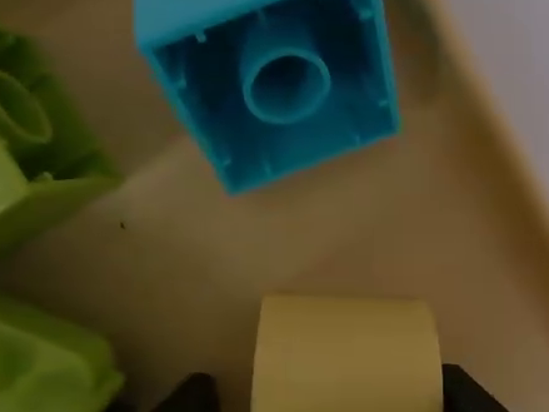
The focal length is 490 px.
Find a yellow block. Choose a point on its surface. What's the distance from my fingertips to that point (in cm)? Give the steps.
Where the fingertips would meet: pixel (327, 396), depth ~ 9.5 cm
Yellow block: pixel (347, 395), depth ~ 8.3 cm
Ahead = object depth - fingertip depth = 8.3 - 9.5 = -1.2 cm
Right of the fingertips ~ 0.3 cm
Down from the fingertips ~ -0.5 cm
Total distance = sqrt(ahead**2 + right**2 + down**2) = sqrt((-1.2)**2 + 0.3**2 + (-0.5)**2) = 1.3 cm
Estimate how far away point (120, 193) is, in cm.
9.6
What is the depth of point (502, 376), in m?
0.100
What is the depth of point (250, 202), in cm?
9.7
